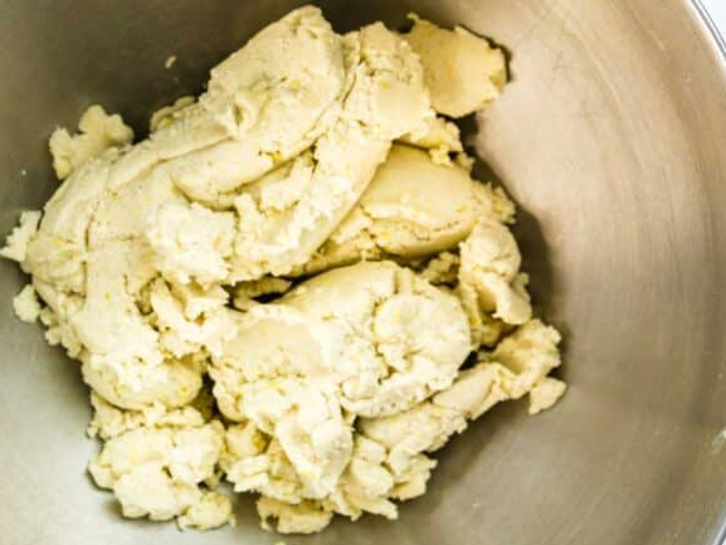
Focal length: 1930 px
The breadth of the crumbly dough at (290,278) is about 5.5 inches.
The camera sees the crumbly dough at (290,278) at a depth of 22.5 inches.
